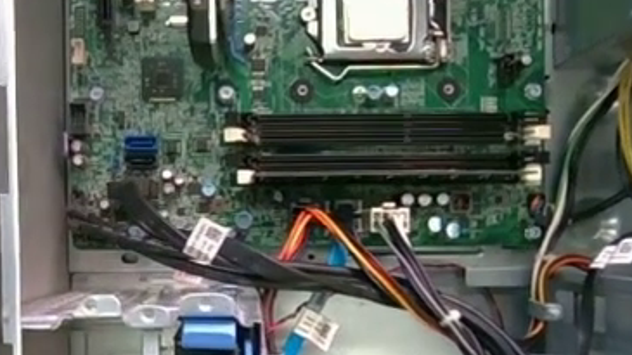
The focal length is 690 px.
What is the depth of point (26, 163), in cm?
28.8
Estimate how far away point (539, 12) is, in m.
0.35
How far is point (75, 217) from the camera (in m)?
0.33
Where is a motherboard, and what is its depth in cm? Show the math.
Position in the image: (309, 18)
Opposite edges: (68, 43), (544, 43)
Apparent size = 544 - 68 = 476 px
True size ≈ 24.6 cm
Distance from the camera = focal length · true size / apparent size = 690 · 24.6 / 476 = 35.7 cm
